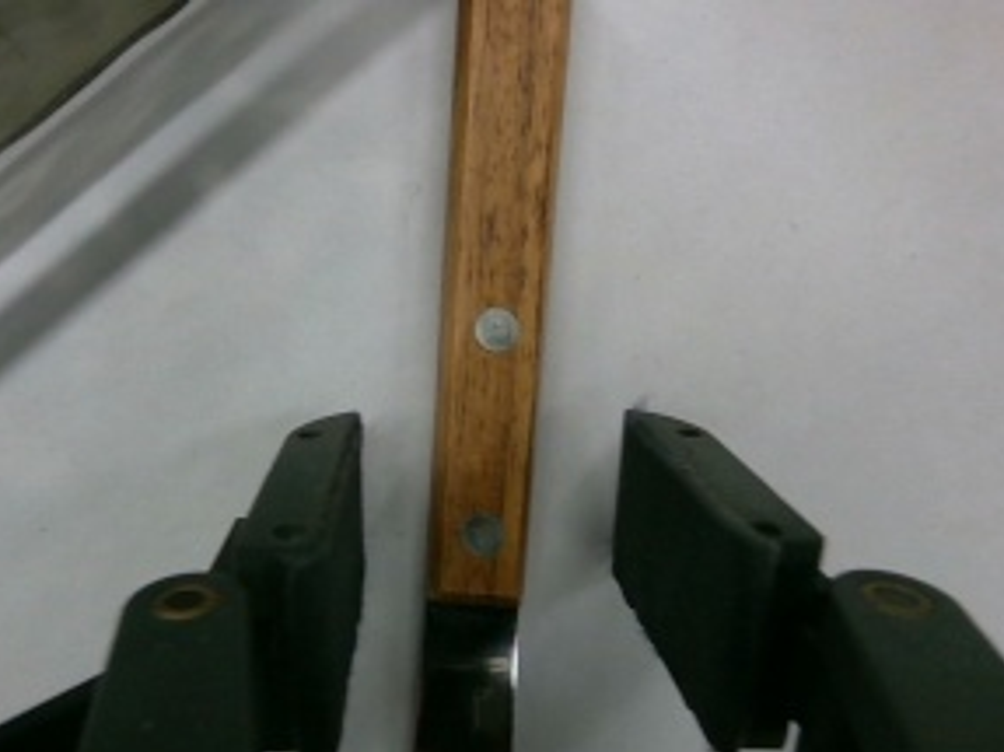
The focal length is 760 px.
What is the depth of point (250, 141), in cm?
11.5
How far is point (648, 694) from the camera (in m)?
0.110
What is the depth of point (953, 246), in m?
0.118
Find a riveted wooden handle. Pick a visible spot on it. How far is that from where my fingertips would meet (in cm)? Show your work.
Where the fingertips would meet: pixel (494, 470), depth ≈ 11.4 cm
Riveted wooden handle: pixel (474, 512), depth ≈ 10.2 cm
Forward = object depth - fingertip depth = 10.2 - 11.4 = -1.2 cm
Right of the fingertips ≈ -0.4 cm
Down from the fingertips ≈ 0.5 cm
Total distance = √(forward² + right² + down²) = √((-1.2)² + (-0.4)² + 0.5²) = 1.4 cm
